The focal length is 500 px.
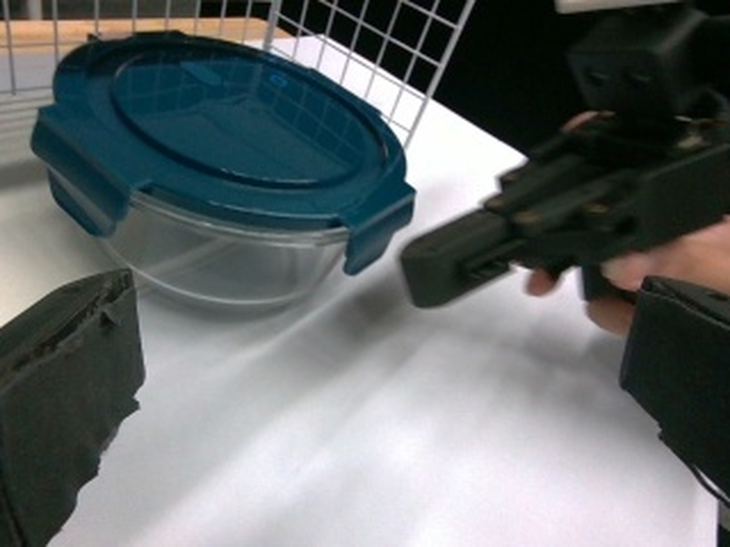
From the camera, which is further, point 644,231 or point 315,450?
point 315,450

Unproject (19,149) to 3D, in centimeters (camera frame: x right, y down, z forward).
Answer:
(-17.8, -6.4, 24.3)

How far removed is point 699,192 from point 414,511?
156 mm

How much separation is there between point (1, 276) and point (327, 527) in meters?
0.160

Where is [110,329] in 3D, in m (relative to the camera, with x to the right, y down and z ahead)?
(-0.040, 0.009, 0.075)

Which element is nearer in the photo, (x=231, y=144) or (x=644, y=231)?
(x=644, y=231)

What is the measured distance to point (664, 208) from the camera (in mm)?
176

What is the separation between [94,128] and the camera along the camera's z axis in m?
0.175

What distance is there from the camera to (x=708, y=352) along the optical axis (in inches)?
3.00

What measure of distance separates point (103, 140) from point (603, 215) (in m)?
0.176

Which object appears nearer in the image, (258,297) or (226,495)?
(226,495)

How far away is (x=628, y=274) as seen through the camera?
19.6 centimetres

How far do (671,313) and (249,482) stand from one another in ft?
0.497

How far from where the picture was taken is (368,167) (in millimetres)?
222

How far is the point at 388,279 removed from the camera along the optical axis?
0.296 meters

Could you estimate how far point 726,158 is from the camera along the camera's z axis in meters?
0.173

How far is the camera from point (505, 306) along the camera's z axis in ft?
1.041
